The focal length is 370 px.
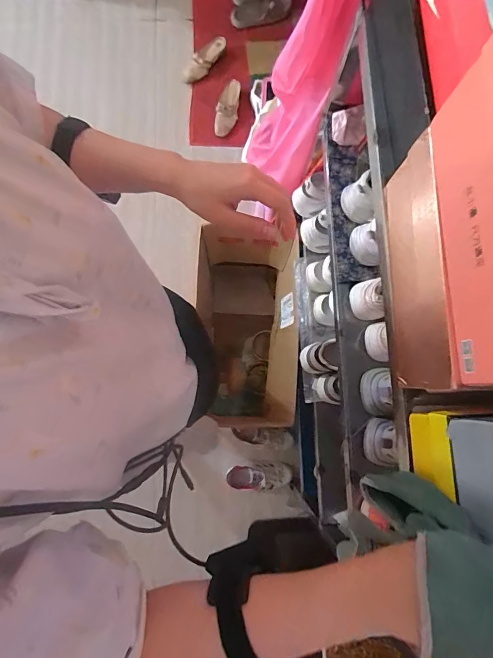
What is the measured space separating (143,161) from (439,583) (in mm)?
451

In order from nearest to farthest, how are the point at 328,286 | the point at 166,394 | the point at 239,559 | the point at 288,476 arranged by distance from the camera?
the point at 239,559
the point at 166,394
the point at 328,286
the point at 288,476

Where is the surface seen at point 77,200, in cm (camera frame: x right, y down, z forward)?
(-12.9, -9.8, 28.1)

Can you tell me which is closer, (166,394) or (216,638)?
(216,638)

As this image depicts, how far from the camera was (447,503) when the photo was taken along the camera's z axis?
36.8 centimetres

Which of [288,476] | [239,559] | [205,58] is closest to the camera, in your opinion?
[239,559]

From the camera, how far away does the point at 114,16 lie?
1.530m

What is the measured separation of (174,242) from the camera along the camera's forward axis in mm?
1129

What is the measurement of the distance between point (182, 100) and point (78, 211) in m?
1.569

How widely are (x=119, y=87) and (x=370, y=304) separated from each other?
1550mm

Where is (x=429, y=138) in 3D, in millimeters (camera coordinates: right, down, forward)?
(205, -213, 412)

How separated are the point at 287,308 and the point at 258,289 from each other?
1.019ft

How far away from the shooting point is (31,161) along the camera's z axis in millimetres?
244

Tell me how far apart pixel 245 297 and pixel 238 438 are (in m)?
0.521

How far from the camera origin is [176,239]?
1127 millimetres

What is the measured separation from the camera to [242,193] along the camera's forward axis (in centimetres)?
36.2

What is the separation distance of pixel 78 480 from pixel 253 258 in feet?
3.151

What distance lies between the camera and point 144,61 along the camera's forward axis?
1.564m

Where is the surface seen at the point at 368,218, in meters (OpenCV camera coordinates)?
(0.239, -0.216, 0.718)

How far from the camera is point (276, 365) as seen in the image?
1.126 metres

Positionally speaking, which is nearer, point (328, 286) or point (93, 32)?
point (328, 286)

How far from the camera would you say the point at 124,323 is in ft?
1.205

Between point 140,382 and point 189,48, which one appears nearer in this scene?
point 140,382
